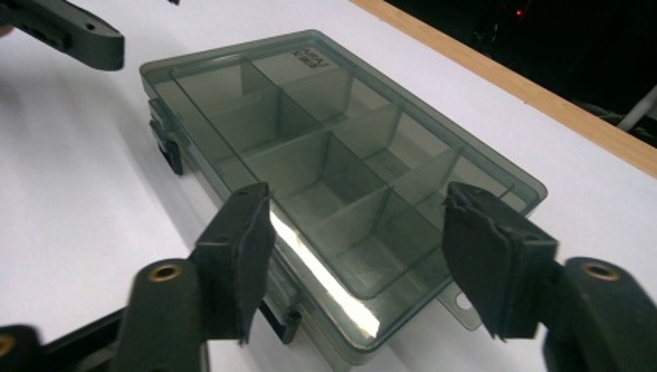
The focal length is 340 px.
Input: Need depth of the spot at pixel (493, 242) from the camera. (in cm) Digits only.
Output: 7.5
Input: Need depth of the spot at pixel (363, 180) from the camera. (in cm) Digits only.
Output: 17.6
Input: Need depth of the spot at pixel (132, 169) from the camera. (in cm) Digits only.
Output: 20.2
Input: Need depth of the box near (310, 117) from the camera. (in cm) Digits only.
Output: 19.1
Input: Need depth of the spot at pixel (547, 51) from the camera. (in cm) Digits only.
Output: 144.8
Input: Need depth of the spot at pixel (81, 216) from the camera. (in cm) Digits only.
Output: 17.6
